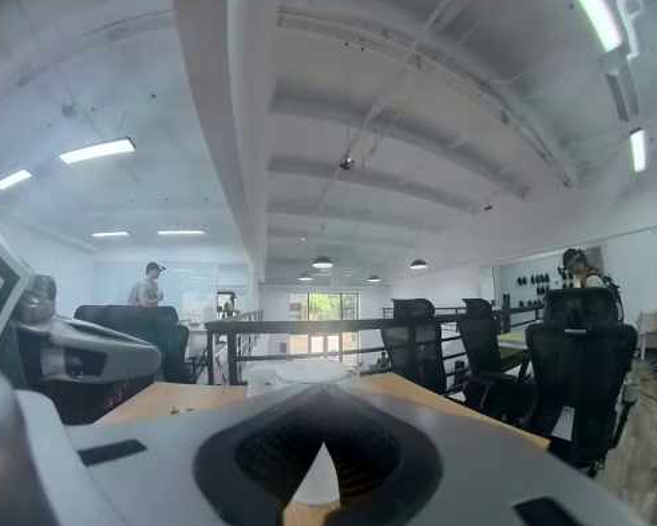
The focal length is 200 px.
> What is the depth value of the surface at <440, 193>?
The camera is 440.1 centimeters from the surface at <440, 193>.
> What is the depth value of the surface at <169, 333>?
The camera is 123.6 centimeters from the surface at <169, 333>.
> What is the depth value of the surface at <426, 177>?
The camera is 389.0 centimeters from the surface at <426, 177>.
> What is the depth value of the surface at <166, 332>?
The camera is 122.9 centimeters from the surface at <166, 332>.
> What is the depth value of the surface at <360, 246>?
The camera is 683.7 centimeters from the surface at <360, 246>.
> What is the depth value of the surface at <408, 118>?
The camera is 247.2 centimeters from the surface at <408, 118>.
